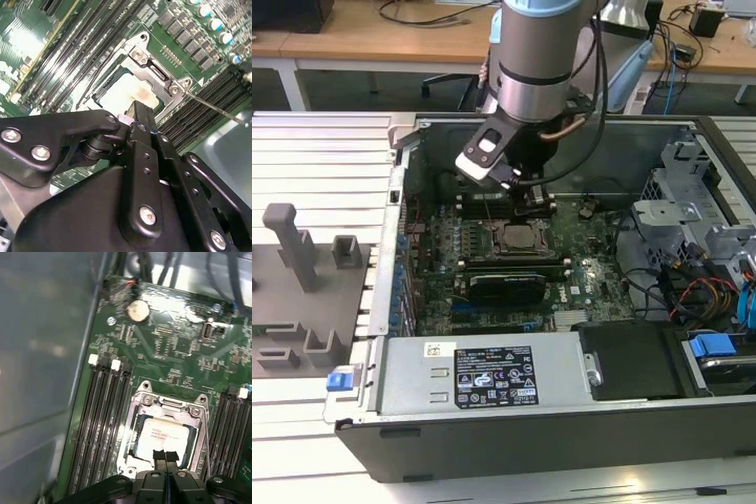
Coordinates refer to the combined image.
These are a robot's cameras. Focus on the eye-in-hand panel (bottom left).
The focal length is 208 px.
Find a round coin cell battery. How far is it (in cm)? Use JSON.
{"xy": [138, 311], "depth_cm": 19.3}
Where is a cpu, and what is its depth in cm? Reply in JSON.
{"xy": [159, 433], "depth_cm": 19.4}
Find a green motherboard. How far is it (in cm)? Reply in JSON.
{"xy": [185, 346], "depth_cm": 20.0}
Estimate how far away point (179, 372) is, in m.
0.200
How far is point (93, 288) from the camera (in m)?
0.187
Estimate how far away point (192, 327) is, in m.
0.199
